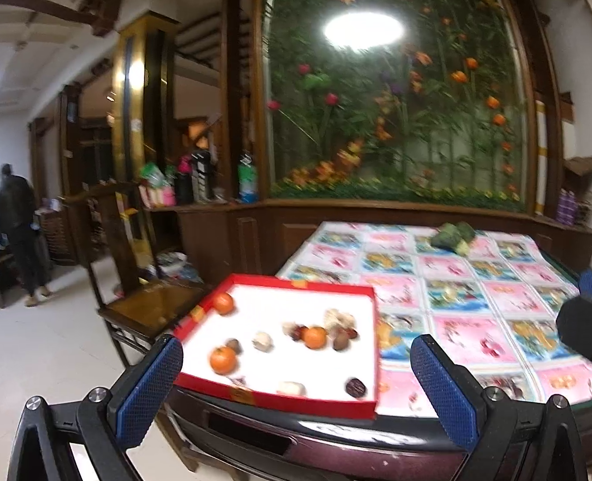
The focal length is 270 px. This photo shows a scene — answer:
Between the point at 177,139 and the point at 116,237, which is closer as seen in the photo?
the point at 116,237

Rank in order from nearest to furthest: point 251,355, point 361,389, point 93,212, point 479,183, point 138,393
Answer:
point 138,393
point 361,389
point 251,355
point 479,183
point 93,212

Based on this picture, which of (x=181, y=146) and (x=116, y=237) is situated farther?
(x=181, y=146)

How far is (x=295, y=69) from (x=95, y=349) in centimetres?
225.5

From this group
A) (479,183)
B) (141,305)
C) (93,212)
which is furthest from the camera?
(93,212)

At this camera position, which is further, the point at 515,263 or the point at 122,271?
the point at 122,271

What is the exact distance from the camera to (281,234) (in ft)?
5.87

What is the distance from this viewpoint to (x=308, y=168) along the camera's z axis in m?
1.70

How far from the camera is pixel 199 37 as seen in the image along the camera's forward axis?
112.27 inches

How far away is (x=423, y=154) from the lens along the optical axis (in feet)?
4.86

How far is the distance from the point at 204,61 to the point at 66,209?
321.8cm

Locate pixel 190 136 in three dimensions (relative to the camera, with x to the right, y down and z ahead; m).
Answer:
(-0.943, -0.940, 2.183)

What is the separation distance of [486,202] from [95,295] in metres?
2.15

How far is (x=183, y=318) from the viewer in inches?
37.46

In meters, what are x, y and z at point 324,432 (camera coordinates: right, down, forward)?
(0.028, 0.189, 0.219)

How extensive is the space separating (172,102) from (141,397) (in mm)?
2625

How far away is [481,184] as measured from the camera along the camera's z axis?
55.78 inches

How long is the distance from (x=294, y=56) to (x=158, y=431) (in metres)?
2.21

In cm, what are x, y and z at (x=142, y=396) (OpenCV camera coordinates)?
(-5.0, 4.9, 6.7)

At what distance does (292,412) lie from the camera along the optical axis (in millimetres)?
236

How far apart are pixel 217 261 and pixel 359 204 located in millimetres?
1011

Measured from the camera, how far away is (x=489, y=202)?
1384 mm

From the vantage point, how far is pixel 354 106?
4.891 feet
